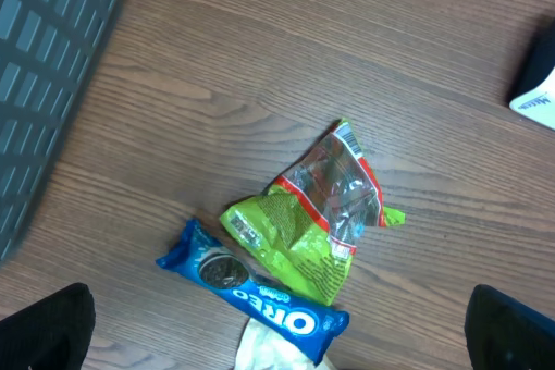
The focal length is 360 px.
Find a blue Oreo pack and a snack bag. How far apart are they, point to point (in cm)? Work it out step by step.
Blue Oreo pack: at (308, 323), depth: about 34.2 cm
Snack bag: at (298, 225), depth: about 34.6 cm
Difference across the image: about 9.5 cm
Depth difference = 34.6 - 34.2 = 0.4 cm
Total distance = sqrt(difference across the image^2 + depth difference^2) = sqrt(9.5^2 + 0.4^2) = 9.5 cm
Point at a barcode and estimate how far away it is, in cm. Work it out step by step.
Position in the image: (344, 134)
Opposite edges: (340, 127), (355, 157)
Apparent size = sqrt((355 - 340)^2 + (157 - 127)^2) = 34 px
Actual size: about 3.5 cm
Depth = focal length * actual size / apparent size = 360 * 3.5 / 34 = 37.1 cm
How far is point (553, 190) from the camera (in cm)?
39.8
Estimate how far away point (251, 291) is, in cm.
34.3
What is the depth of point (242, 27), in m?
0.378
